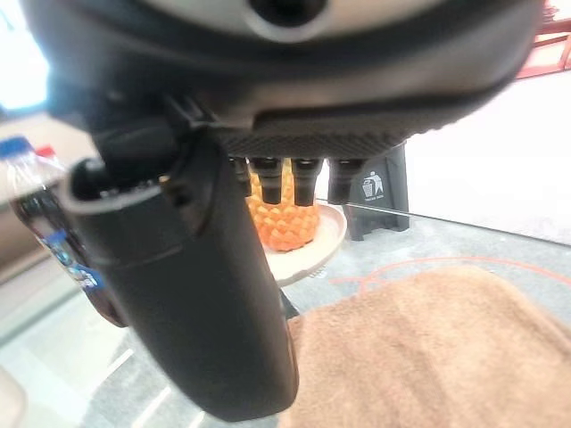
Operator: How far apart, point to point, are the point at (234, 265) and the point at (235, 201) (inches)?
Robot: 0.6 in
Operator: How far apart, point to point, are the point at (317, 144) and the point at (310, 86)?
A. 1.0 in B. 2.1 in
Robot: A. 1.0 in
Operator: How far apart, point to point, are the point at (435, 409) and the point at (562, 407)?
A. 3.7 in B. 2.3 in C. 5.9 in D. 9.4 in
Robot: B. 2.3 in
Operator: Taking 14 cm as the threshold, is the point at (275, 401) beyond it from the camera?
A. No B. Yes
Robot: A. No
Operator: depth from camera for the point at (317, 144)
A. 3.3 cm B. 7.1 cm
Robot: B. 7.1 cm
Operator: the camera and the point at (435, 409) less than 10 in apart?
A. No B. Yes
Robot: B. Yes
